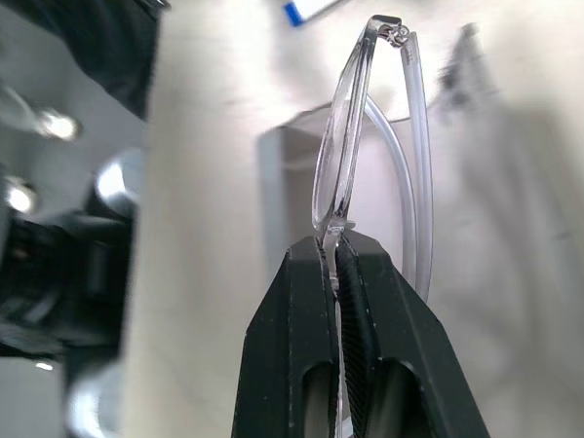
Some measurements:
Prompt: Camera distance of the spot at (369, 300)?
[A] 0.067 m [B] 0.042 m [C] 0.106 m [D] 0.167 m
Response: A

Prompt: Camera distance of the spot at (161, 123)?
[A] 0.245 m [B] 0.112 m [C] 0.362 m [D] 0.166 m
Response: A

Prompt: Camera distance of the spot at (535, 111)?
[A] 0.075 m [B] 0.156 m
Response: B

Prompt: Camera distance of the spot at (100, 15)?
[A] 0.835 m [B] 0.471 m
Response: A

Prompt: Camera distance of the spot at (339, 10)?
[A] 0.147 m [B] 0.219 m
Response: B

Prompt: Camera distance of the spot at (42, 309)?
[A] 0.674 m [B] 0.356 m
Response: B

